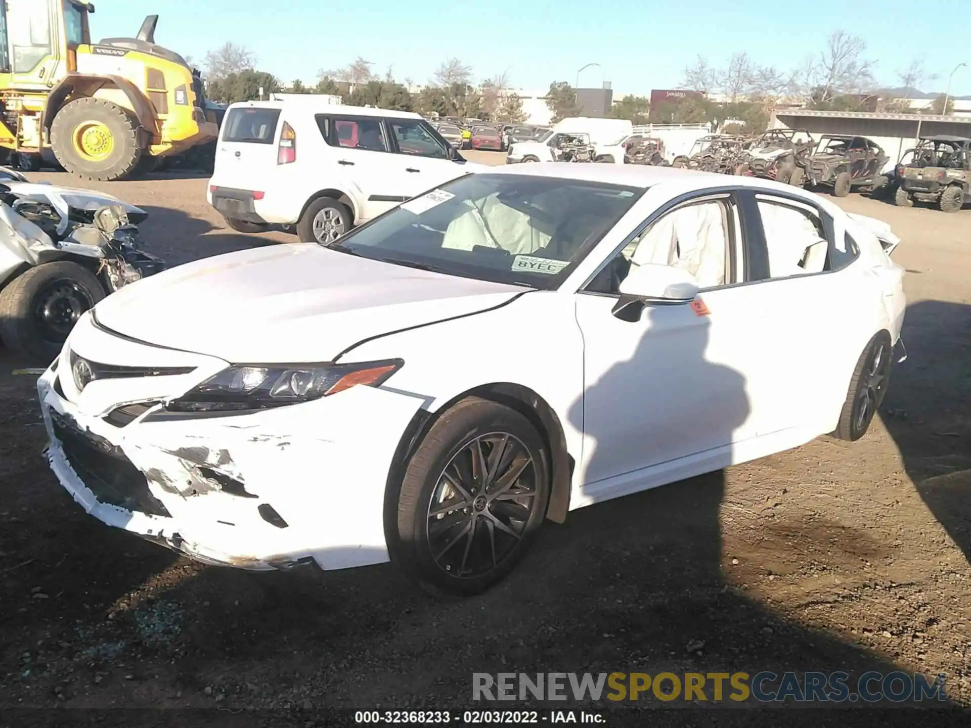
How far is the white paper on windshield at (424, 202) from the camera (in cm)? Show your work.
Edge pixels: (400, 206), (454, 194)
Actual size ≈ 28.9 cm
Size in the image = sqrt((454 - 400)^2 + (206 - 194)^2) = 55 px
Focal length ≈ 850 px
Depth = focal length * actual size / size in the image = 850 * 28.9 / 55 = 446.6 cm
